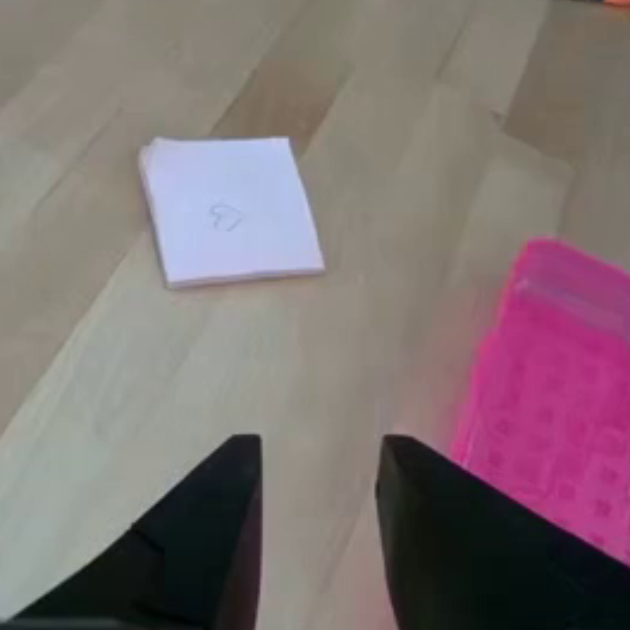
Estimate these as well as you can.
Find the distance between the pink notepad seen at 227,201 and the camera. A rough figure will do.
I'd estimate 37 cm.
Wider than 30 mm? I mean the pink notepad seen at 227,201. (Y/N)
Y.
